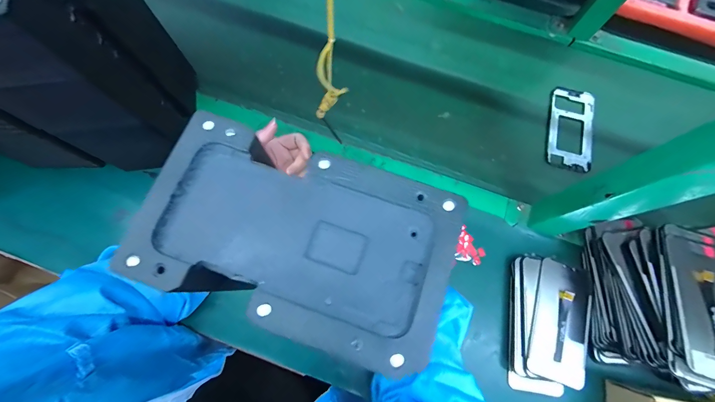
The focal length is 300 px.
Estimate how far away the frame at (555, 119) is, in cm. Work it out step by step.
Opposite edges: (574, 90), (567, 168)
Actual span ≈ 13.9 cm
Span in pixels = √((574 - 567)² + (168 - 90)²) = 78 px
Distance from the camera = focal length · actual span / span in pixels = 300 · 13.9 / 78 = 53.5 cm
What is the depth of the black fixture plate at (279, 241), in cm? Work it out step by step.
Opposite edges: (147, 194), (445, 295)
Actual span ≈ 19.0 cm
Span in pixels = √((445 - 147)² + (295 - 194)²) = 315 px
Distance from the camera = focal length · actual span / span in pixels = 300 · 19.0 / 315 = 18.1 cm
